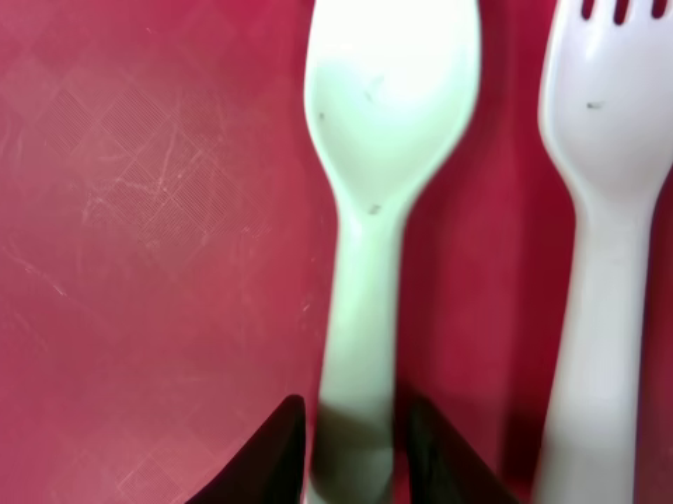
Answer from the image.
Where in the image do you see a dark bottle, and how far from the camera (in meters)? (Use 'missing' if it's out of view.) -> missing
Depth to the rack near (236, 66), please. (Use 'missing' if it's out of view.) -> missing
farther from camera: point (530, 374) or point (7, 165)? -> Point (7, 165).
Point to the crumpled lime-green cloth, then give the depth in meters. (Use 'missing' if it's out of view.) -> missing
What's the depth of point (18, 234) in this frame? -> Somewhere near 0.114 metres.
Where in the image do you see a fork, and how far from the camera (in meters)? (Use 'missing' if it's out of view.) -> (616, 167), 0.078 metres
